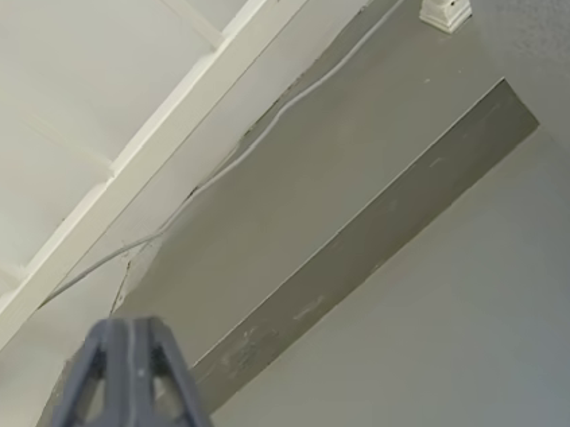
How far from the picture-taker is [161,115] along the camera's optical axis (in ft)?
2.440

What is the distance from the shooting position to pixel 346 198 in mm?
732

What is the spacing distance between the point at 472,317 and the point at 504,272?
47mm

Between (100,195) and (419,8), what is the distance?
418 millimetres

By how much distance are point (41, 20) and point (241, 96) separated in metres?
0.293

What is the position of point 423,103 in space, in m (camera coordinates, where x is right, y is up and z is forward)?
(0.132, 0.108, 0.732)

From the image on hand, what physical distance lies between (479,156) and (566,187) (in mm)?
86

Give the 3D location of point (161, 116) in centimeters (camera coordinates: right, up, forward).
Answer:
(-13.6, 10.9, 74.4)

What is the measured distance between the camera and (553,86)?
0.397 metres

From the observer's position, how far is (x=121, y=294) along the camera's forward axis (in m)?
0.984

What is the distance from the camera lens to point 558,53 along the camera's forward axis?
365mm

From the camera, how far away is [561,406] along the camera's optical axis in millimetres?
541

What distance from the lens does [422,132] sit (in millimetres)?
707

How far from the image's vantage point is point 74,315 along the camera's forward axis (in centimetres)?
102.2

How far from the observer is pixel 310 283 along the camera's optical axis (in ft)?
2.393

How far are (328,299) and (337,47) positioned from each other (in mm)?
347

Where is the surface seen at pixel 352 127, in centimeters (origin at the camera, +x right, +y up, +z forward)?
(7.0, 9.4, 79.6)

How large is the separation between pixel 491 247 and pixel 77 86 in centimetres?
58.0
